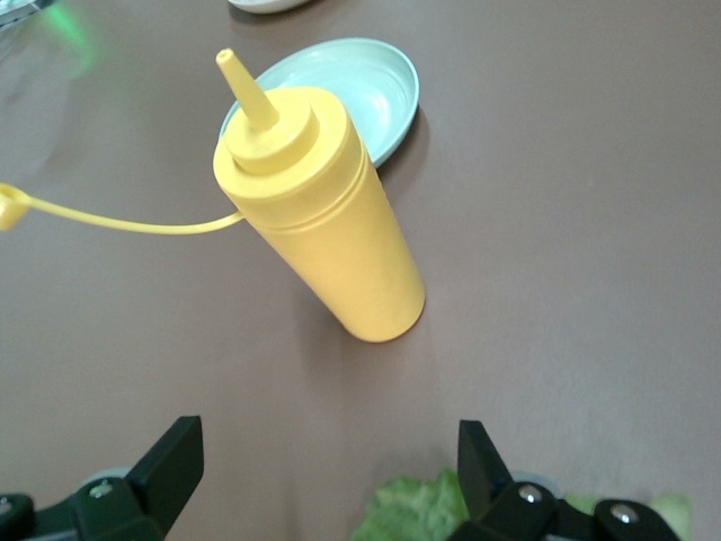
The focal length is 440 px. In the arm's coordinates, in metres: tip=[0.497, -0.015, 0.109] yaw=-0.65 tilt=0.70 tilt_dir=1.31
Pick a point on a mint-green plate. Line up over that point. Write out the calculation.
Mint-green plate: at (366, 72)
Where the gripper would land: (403, 463)
Gap right in the image ~ -0.013 m
Gap up in the image ~ 0.357 m
Image right, in the arm's axes = (cos(yaw), sin(yaw)) = (cos(-0.65), sin(-0.65)) = (0.796, -0.605)
Image up, in the arm's axes = (-sin(yaw), cos(yaw)) = (0.605, 0.796)
Move = gap right * image right + gap up * image up = -0.013 * (0.796, -0.605) + 0.357 * (0.605, 0.796) = (0.206, 0.292) m
Goal = tip + move = (0.497, -0.015) + (0.206, 0.292) = (0.703, 0.277) m
Length of the move = sqrt(0.206**2 + 0.292**2) = 0.357 m
Lined up before the move (within 0.02 m)? 0.357 >= 0.02, so no
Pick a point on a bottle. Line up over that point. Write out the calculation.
Bottle: at (294, 168)
Where the gripper would land: (403, 463)
Gap right in the image ~ 0.001 m
Gap up in the image ~ 0.088 m
Image right, in the arm's axes = (cos(yaw), sin(yaw)) = (cos(-0.65), sin(-0.65)) = (0.796, -0.605)
Image up, in the arm's axes = (-sin(yaw), cos(yaw)) = (0.605, 0.796)
Move = gap right * image right + gap up * image up = 0.001 * (0.796, -0.605) + 0.088 * (0.605, 0.796) = (0.054, 0.069) m
Goal = tip + move = (0.497, -0.015) + (0.054, 0.069) = (0.551, 0.054) m
Length of the move = sqrt(0.054**2 + 0.069**2) = 0.088 m
Lined up before the move (within 0.02 m)? 0.088 >= 0.02, so no
